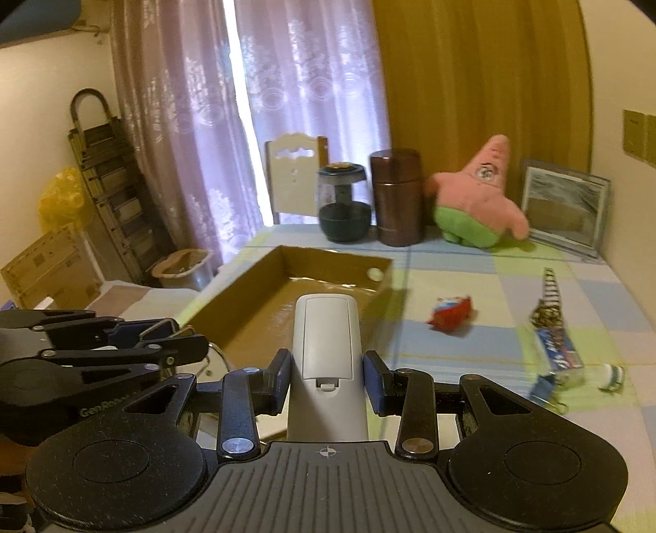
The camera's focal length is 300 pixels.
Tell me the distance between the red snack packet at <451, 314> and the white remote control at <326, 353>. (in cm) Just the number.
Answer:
29.2
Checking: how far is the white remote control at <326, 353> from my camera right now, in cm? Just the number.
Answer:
14.2
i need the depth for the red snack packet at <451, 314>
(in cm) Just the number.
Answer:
38.2
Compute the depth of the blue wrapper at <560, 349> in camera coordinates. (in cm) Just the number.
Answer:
28.9
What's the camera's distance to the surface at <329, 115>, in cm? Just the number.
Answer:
138.9
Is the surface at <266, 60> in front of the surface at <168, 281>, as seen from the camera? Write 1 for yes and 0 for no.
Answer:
1
